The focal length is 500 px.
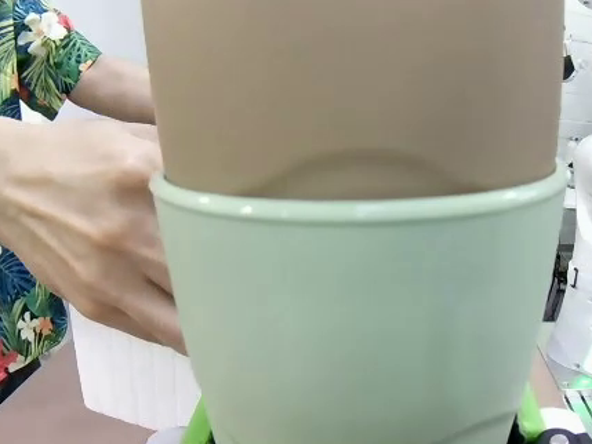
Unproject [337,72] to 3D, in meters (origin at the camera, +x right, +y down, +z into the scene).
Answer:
(0.005, -0.018, 0.058)

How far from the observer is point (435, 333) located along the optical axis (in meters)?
0.067

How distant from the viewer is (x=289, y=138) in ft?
0.204

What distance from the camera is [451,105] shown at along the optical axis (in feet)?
0.194

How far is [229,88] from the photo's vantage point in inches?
2.47

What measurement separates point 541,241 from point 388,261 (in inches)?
1.06

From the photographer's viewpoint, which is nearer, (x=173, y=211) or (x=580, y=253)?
(x=173, y=211)

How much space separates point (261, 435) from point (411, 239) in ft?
0.142

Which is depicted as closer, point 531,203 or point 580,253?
point 531,203

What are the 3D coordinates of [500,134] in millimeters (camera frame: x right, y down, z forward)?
(27, -12, 62)

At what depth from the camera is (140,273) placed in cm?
20.6

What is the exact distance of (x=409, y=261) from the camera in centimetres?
6.2

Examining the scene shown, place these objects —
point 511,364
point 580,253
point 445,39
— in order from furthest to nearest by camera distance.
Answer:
point 580,253 > point 511,364 > point 445,39

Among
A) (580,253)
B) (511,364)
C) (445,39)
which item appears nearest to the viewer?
(445,39)

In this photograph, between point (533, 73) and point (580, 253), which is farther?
point (580, 253)

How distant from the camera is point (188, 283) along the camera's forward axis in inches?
3.05

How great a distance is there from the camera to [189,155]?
0.071 m

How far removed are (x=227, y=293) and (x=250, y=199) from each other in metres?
0.015

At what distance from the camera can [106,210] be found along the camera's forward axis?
0.200 meters

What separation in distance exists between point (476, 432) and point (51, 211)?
192mm

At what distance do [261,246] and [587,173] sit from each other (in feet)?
2.670

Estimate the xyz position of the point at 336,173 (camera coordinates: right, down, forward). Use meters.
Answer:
(0.005, -0.006, 0.062)

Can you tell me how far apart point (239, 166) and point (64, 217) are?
165 millimetres
